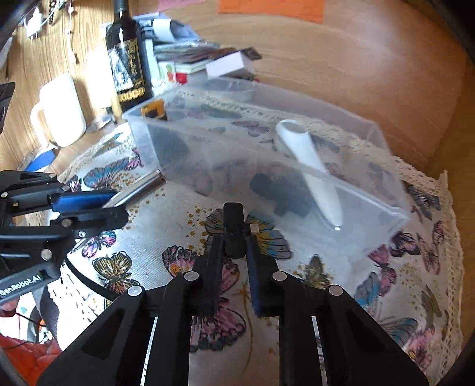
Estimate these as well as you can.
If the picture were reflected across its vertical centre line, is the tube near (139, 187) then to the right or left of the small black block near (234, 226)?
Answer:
Right
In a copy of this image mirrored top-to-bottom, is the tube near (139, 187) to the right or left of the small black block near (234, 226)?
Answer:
Left
